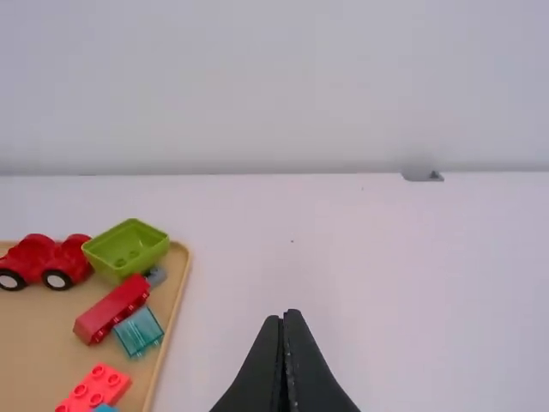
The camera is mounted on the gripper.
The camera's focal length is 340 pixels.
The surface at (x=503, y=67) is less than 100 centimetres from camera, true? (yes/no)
yes

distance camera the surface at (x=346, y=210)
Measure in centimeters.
Close to 47.5 centimetres.

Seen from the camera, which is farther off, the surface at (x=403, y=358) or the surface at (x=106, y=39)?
Farther: the surface at (x=106, y=39)

